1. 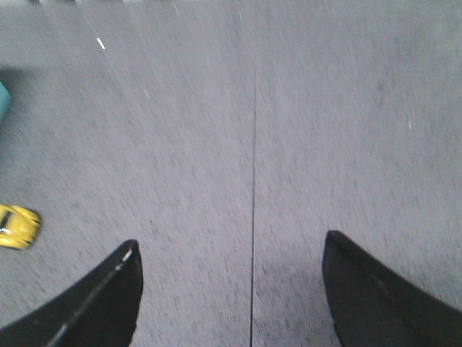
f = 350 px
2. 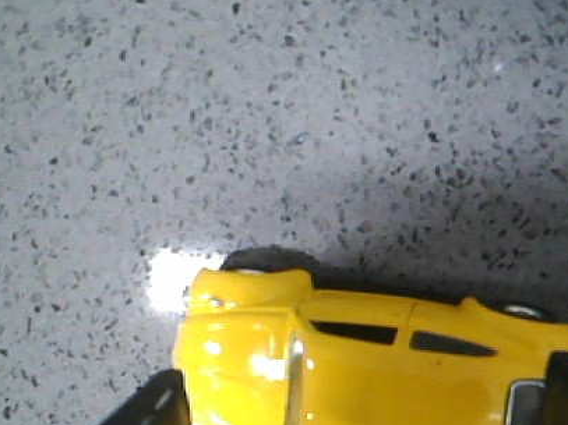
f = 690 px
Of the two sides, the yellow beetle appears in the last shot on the right.
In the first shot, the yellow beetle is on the left.
